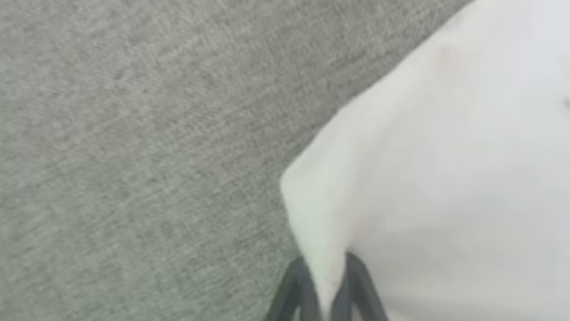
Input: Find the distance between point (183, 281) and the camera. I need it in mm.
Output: roughly 115 millimeters
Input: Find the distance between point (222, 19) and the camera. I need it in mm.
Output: roughly 121 millimeters
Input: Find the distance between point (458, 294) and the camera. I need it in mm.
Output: roughly 99 millimeters
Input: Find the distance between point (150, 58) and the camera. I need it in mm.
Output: roughly 124 millimeters
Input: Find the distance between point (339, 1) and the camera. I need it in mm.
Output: roughly 116 millimeters
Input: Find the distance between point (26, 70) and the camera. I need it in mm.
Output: roughly 131 millimeters
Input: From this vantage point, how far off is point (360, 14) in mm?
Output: roughly 115 millimeters
